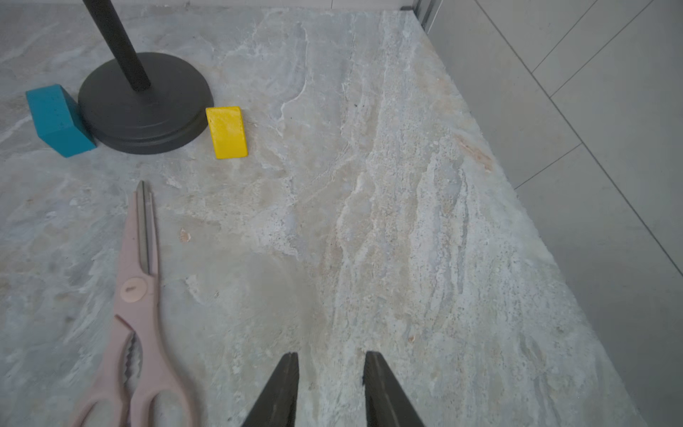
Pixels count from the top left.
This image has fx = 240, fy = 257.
fingertip-to-pink shears seen at (136, 295) distance = 16cm
